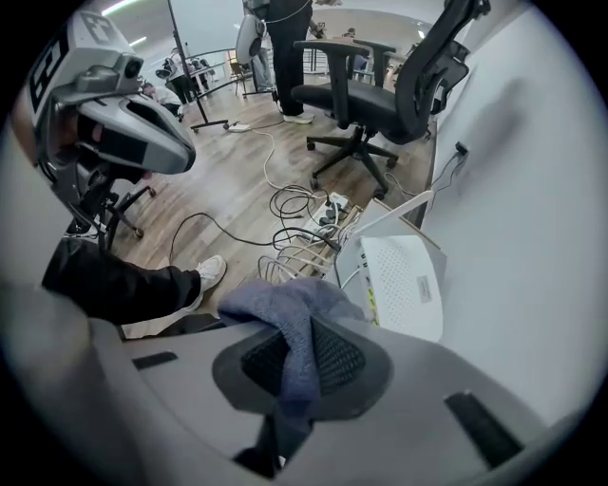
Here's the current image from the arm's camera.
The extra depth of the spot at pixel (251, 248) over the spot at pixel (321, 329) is 0.562 m.
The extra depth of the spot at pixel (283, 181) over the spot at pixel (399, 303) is 0.654 m.
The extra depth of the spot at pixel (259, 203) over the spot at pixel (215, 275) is 0.193 m.
